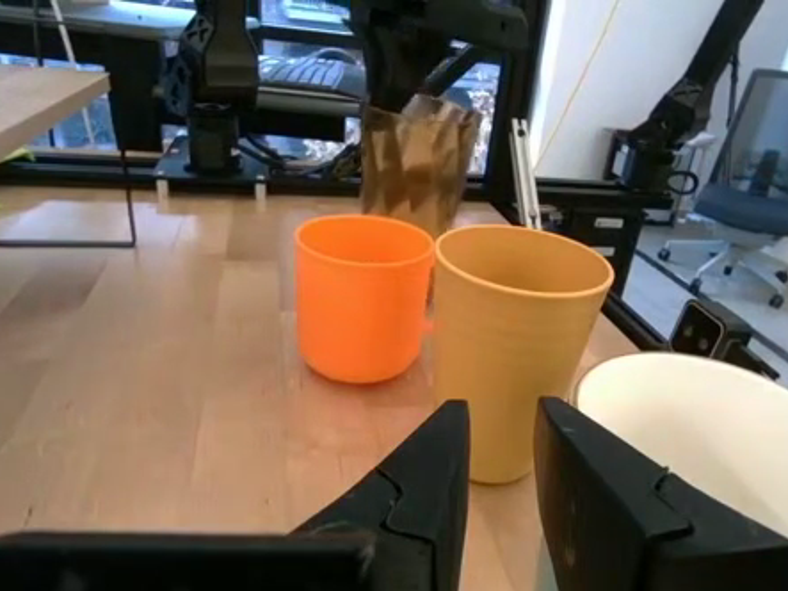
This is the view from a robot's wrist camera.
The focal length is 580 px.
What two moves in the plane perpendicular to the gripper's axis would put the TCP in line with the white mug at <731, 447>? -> The gripper should go 0.075 metres to the right and 0.038 metres down.
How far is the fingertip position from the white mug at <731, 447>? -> Around 0.100 metres to the white mug at <731, 447>.
